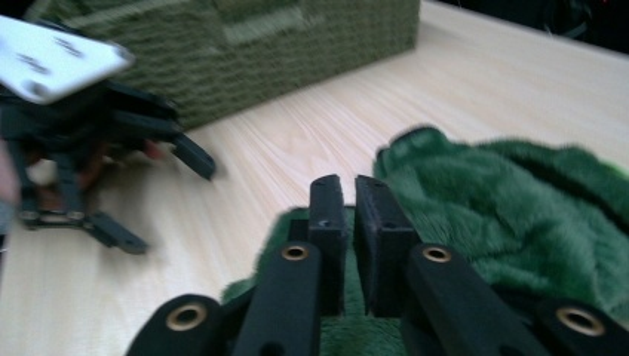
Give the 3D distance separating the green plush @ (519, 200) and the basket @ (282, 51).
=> 26.1 cm
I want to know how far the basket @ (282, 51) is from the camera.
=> 33.4 cm
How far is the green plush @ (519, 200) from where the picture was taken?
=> 16.5 cm
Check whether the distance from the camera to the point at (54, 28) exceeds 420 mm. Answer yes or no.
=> No
